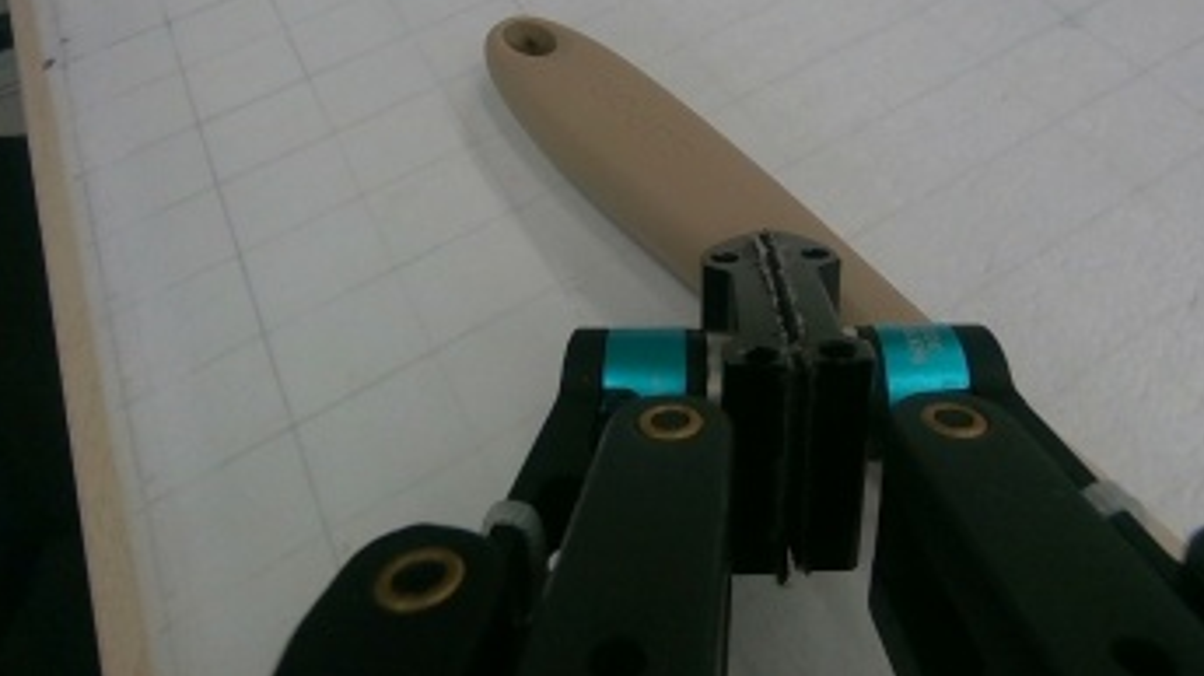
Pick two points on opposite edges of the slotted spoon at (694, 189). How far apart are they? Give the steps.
Physical span: about 2.2 cm
Endpoints: (644, 246), (734, 144)
Span in pixels = sqrt((734 - 644)^2 + (246 - 144)^2) = 136 px
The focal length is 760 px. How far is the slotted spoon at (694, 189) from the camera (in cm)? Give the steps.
Depth = focal length * physical span / span in pixels = 760 * 2.2 / 136 = 12.3 cm
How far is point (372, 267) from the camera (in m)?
0.135
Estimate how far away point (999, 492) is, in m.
0.057
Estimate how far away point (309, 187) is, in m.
0.147
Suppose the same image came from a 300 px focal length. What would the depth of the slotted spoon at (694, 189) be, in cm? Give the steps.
Depth = focal length * physical span / span in pixels = 300 * 2.2 / 136 = 4.9 cm
